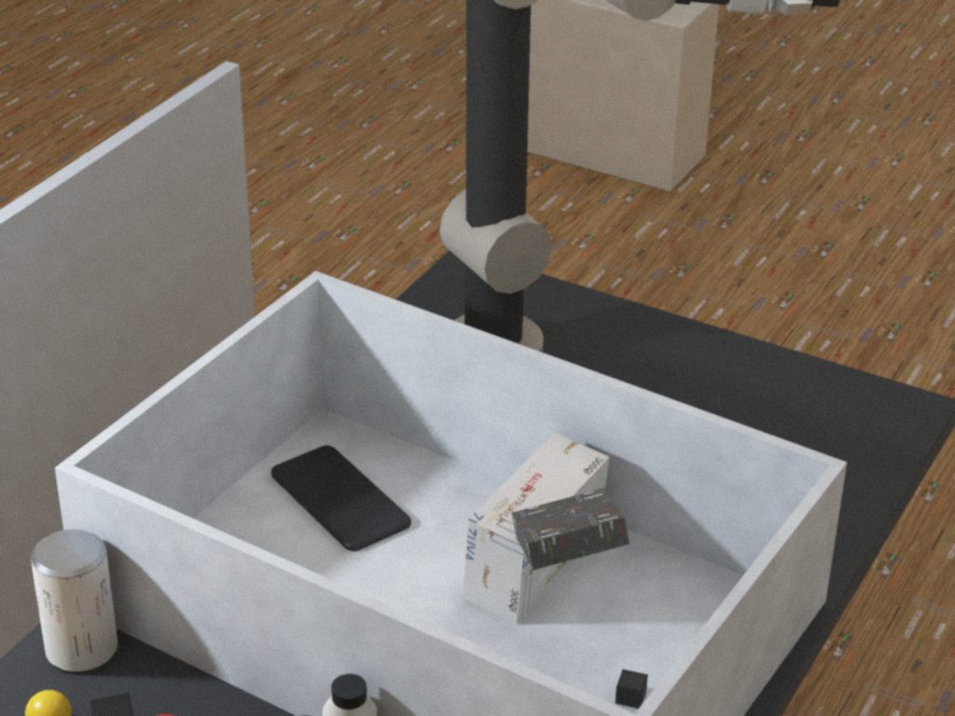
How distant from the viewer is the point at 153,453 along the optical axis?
186.4 centimetres

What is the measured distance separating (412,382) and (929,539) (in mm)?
1230

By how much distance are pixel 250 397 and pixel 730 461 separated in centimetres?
49.7

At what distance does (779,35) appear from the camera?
173.96 inches

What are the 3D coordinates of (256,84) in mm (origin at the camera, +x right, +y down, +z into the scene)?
(-478, -590, 4186)

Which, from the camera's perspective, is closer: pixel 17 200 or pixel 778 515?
pixel 778 515

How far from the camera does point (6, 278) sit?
7.078 feet

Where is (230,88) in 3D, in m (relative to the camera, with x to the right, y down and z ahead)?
(-0.311, -0.340, 2.445)

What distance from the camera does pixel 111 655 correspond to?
5.878ft

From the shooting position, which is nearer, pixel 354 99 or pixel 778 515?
pixel 778 515

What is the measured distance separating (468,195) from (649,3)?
0.32m

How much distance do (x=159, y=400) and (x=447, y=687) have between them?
0.43 meters

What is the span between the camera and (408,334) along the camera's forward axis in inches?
78.37

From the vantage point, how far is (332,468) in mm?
2019

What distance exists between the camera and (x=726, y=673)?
1.66 metres

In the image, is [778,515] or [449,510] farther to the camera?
[449,510]

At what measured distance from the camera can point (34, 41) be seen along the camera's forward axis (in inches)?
171.07
